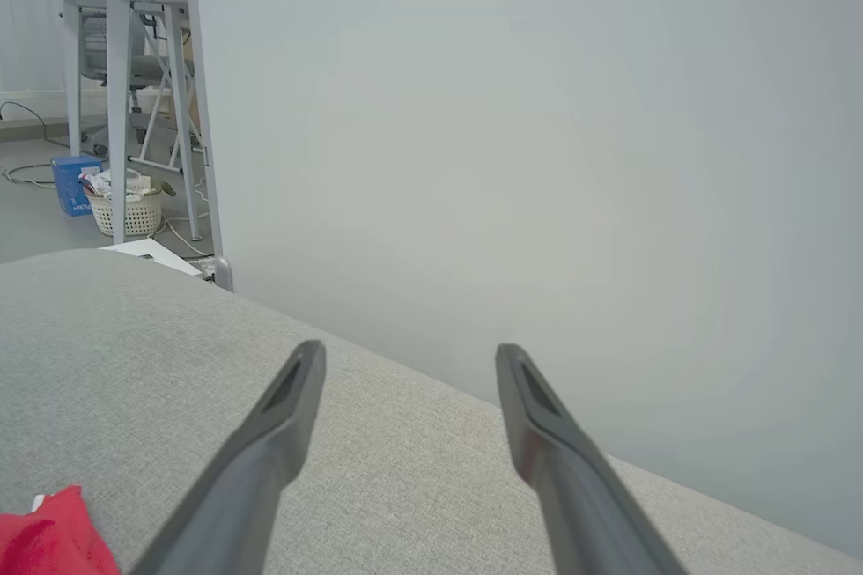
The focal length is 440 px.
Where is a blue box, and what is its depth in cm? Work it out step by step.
Pixel: (73, 165)
Endpoints: (75, 156), (81, 215)
Apparent span = sqrt((81 - 75)**2 + (215 - 156)**2) = 59 px
True span ~ 23.5 cm
Distance = focal length * true span / apparent span = 440 * 23.5 / 59 = 175.3 cm
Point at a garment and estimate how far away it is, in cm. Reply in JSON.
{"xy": [18, 572], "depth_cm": 20.9}
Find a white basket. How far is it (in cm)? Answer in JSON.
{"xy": [143, 211], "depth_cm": 152.6}
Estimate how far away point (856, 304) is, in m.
0.376
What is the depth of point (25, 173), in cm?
214.8
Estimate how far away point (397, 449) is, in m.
0.347
